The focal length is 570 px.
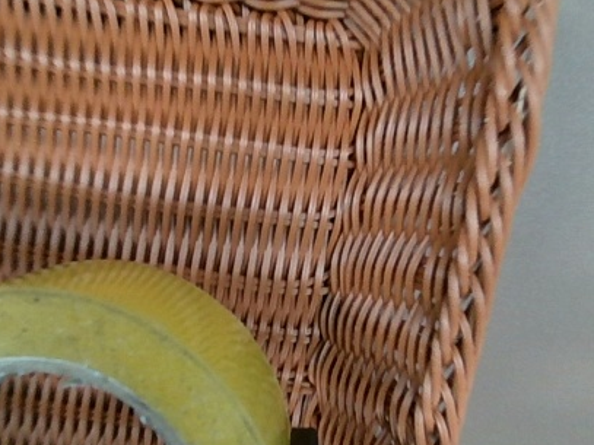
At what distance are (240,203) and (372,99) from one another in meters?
0.060

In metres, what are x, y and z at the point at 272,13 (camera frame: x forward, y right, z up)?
(0.202, -0.009, 0.073)

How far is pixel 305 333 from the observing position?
0.215m

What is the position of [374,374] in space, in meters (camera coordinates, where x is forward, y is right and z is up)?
(0.186, 0.026, -0.051)

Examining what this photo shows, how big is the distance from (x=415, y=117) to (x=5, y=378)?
178 mm

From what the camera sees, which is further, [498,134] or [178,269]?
[178,269]

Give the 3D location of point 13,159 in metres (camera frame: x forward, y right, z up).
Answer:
(0.199, -0.100, 0.022)

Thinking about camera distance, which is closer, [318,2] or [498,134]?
[498,134]

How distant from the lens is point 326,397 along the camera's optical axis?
0.676 feet

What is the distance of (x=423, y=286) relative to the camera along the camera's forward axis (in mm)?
170

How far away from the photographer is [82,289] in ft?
0.368

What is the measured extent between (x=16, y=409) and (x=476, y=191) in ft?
0.603

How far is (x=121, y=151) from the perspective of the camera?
7.98 inches

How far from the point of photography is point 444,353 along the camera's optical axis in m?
0.161

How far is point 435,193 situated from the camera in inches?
6.83

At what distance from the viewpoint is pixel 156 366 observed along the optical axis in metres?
0.108

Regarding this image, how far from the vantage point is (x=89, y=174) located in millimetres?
203

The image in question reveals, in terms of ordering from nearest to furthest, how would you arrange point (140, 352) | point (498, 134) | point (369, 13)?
point (140, 352), point (498, 134), point (369, 13)

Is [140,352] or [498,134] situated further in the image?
[498,134]

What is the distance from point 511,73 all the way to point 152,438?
181mm

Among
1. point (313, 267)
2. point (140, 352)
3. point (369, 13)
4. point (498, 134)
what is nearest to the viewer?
point (140, 352)

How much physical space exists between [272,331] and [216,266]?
33 millimetres

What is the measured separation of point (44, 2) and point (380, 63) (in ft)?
0.382
